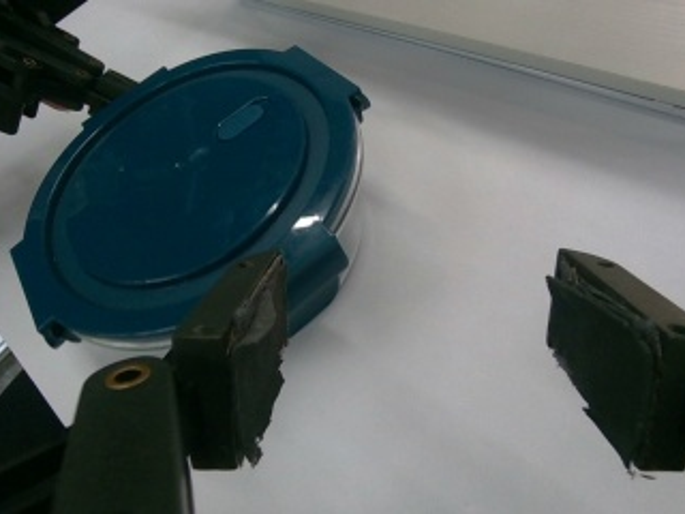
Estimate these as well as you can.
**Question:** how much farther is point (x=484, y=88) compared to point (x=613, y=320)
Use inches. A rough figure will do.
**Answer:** Point (x=484, y=88) is 7 inches farther back.

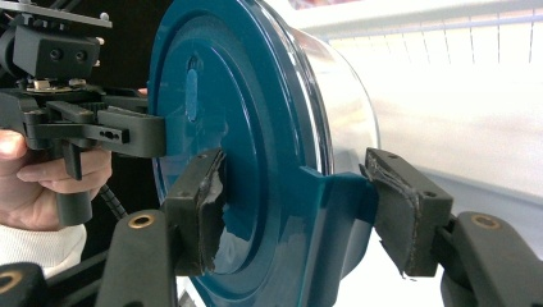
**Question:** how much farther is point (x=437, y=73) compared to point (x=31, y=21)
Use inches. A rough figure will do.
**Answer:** Point (x=437, y=73) is 7 inches farther back.

